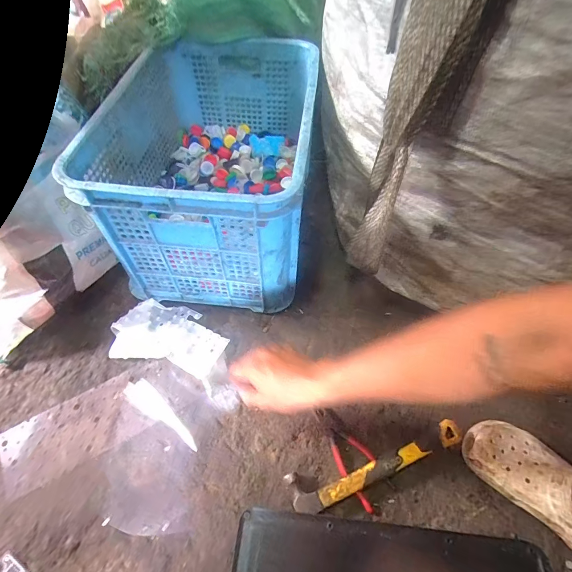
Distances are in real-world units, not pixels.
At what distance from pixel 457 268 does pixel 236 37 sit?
0.623m

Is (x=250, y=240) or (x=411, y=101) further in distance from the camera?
(x=250, y=240)

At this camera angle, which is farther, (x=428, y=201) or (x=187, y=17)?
(x=187, y=17)

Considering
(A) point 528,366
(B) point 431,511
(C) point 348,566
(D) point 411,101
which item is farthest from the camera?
(B) point 431,511

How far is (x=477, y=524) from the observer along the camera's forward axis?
1.648 ft

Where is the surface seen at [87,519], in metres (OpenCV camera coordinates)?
(-0.286, 0.336, 0.493)

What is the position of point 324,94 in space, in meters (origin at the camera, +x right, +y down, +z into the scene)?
(0.076, -0.376, 0.672)

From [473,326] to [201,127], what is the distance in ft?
2.559

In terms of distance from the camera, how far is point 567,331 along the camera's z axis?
0.821 feet

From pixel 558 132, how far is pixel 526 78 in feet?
0.213

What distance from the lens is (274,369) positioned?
1.466 feet

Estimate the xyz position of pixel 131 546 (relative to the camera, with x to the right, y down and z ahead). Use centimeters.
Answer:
(-21.5, 36.2, 47.6)

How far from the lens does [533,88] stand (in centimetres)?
34.1

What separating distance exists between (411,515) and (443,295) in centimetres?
35.4

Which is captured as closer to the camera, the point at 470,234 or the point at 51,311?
the point at 470,234

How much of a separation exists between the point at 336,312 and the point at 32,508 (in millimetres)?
585

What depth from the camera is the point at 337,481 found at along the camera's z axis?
0.522 meters

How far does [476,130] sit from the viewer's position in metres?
0.406

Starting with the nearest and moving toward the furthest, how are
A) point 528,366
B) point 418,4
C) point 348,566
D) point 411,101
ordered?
point 528,366, point 418,4, point 411,101, point 348,566

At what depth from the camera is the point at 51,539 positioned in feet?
1.565

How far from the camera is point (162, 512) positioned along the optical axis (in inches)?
19.76

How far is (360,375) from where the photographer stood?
378 mm

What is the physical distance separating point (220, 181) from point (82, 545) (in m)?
0.690
